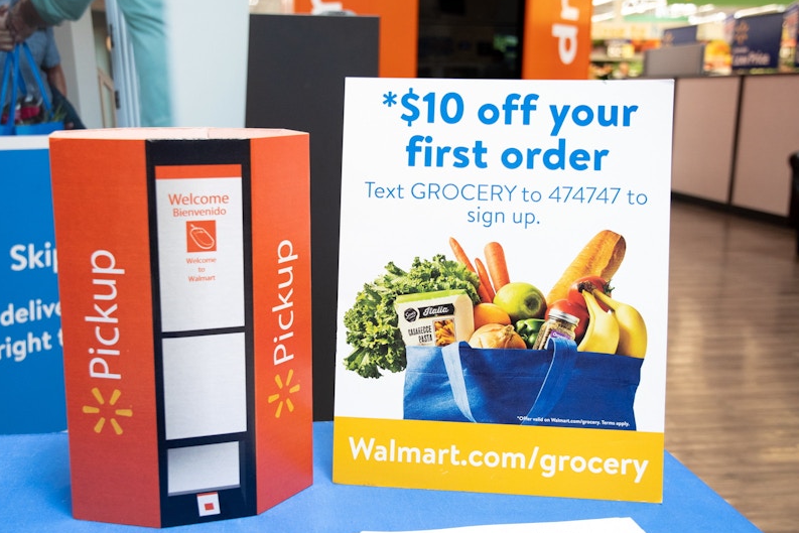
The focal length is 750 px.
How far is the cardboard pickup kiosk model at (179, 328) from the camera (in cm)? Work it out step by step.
Endpoints: (176, 128), (189, 525)
Physical span ~ 36.7 cm
Span in the image = sqrt((189 - 176)**2 + (525 - 128)**2) = 397 px
Depth = focal length * physical span / span in the image = 750 * 36.7 / 397 = 69.3 cm
